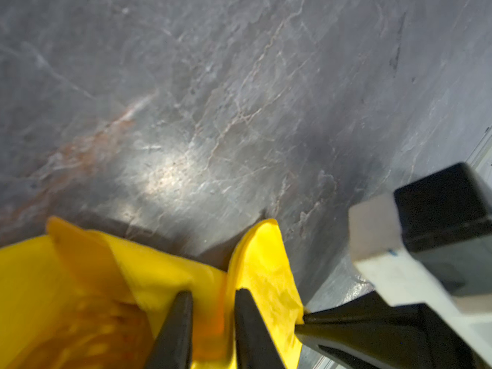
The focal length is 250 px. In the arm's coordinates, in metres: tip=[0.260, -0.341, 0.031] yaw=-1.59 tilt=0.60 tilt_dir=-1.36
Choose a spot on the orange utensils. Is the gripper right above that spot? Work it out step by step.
Orange utensils: pixel (89, 334)
Where the gripper would land: (207, 308)
Gap right in the picture ≈ -0.039 m
Gap up in the picture ≈ 0.006 m, after correcting for the viewing angle (in raw pixels, the point is below the landing spot)
Picture right, in the arm's axes = (cos(yaw), sin(yaw)) = (cos(-1.59), sin(-1.59)) = (-0.019, -1.000)
Picture up, in the arm's axes = (-sin(yaw), cos(yaw)) = (1.000, -0.019)
Move = gap right × picture right + gap up × picture up = -0.039 × (-0.019, -1.000) + 0.006 × (1.000, -0.019) = (0.007, 0.039) m
New position = tip + move = (0.260, -0.341) + (0.007, 0.039) = (0.267, -0.302) m
Length of the move = √(0.007² + 0.039²) = 0.040 m
Lined up (within 0.02 m)? 0.040 ≥ 0.02, so no
